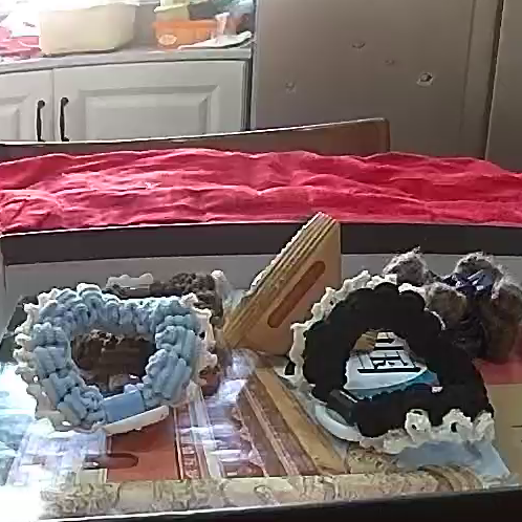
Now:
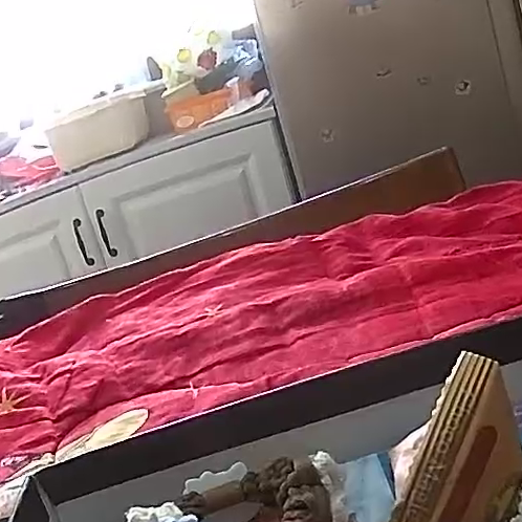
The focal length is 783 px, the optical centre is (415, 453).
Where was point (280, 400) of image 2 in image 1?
[189, 232]
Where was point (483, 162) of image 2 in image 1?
[423, 151]
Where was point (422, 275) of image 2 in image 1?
[323, 199]
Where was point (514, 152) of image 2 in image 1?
[453, 149]
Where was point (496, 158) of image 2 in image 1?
[435, 151]
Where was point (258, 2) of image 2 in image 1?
out of view
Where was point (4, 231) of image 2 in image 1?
out of view
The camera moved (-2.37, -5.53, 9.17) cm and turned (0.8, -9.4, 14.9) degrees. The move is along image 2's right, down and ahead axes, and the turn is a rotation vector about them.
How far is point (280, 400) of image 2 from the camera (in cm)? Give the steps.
Same point in image 1: (189, 232)
Lens distortion: too large to triangulate
Depth ≈ 25.6 cm
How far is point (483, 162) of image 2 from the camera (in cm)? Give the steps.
Same point in image 1: (423, 151)
Lens distortion: too large to triangulate
Depth ≈ 134.1 cm
